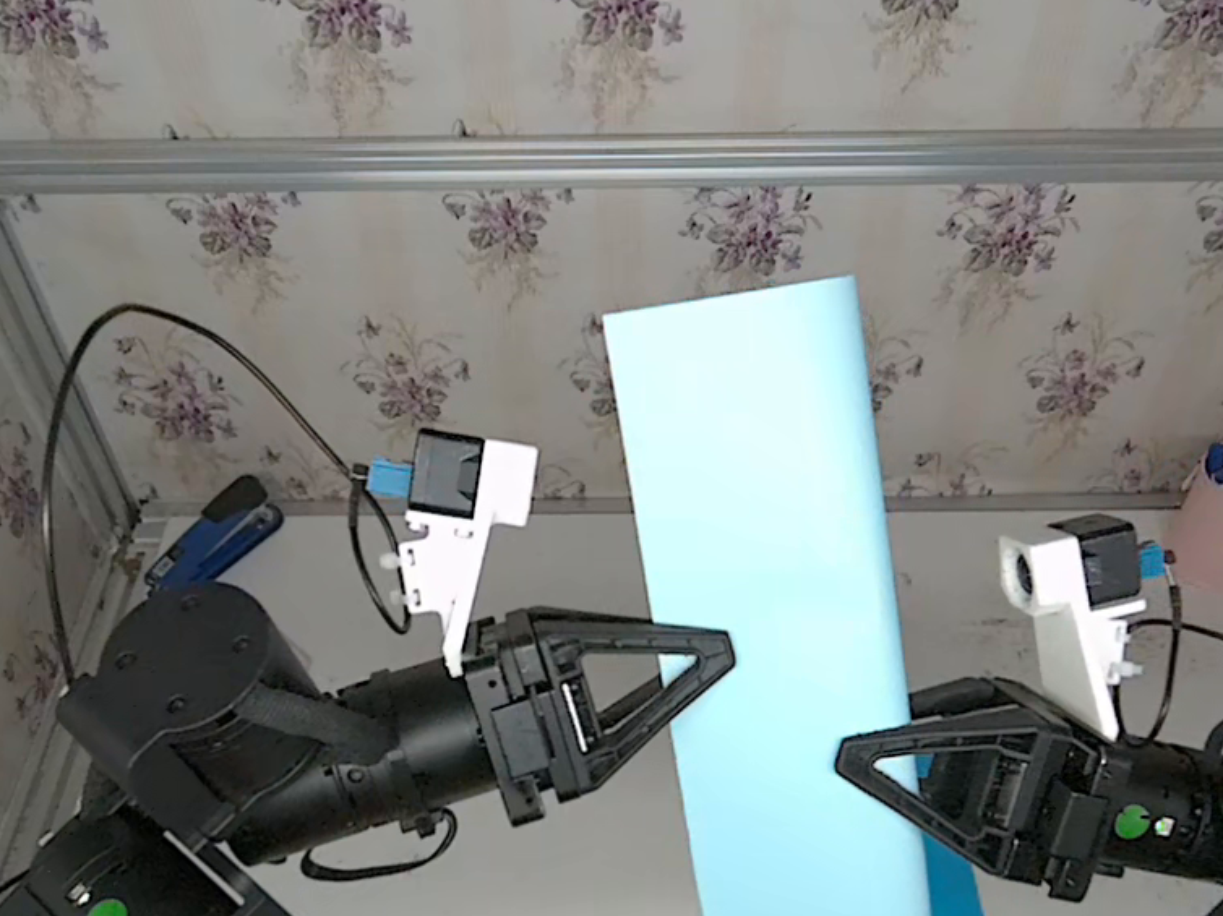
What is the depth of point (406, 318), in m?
1.108
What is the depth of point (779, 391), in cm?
44.8
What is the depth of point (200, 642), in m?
0.384
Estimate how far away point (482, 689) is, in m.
0.418
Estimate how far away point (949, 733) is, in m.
0.468
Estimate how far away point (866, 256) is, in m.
1.076
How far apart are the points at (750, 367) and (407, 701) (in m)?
0.179
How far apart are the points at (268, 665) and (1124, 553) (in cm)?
32.8
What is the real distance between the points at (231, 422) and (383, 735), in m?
0.843
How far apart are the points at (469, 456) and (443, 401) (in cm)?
76.3
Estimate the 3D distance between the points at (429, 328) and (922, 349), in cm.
47.3
